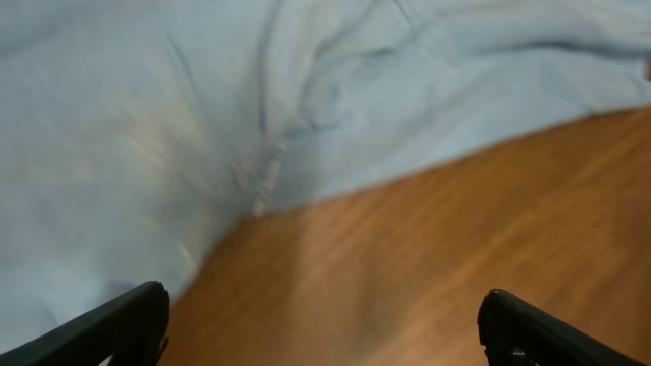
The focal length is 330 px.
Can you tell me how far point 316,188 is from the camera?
0.617 ft

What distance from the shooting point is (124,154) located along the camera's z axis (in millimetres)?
169

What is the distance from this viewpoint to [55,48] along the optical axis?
167 mm

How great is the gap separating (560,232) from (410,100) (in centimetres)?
13.6

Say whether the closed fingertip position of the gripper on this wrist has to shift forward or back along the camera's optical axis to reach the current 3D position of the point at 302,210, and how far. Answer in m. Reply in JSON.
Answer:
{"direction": "forward", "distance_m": 0.090}

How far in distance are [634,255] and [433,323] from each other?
6.31 inches

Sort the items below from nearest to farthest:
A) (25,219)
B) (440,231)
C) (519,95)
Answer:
(25,219) < (440,231) < (519,95)

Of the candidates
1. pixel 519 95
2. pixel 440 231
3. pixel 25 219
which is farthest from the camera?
pixel 519 95

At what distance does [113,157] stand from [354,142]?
5.07 inches

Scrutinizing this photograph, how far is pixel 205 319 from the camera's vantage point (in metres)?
0.17

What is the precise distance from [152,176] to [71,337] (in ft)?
0.40

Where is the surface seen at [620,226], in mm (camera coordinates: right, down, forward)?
(207, 30, 230)

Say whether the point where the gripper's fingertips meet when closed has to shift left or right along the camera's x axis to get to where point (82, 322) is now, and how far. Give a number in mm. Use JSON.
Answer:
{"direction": "left", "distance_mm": 49}

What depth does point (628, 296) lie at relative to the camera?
0.23 meters

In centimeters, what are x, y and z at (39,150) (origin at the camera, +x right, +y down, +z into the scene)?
(-14.2, -1.6, 16.1)

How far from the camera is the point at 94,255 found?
161 millimetres

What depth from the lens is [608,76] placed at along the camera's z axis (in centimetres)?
24.1

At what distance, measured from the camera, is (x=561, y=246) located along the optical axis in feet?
0.72

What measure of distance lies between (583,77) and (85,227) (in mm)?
328

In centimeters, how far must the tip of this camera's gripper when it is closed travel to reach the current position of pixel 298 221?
9.1

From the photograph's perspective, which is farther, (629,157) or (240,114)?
(629,157)

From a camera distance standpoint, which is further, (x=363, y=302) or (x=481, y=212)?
(x=481, y=212)

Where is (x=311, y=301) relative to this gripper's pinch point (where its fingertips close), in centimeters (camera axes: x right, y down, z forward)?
(-0.7, 3.1, 8.6)

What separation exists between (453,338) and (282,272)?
0.361ft

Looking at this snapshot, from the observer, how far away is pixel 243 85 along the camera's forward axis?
18.5cm

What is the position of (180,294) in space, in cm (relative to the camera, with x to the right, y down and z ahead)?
(-7.5, 5.6, 16.8)
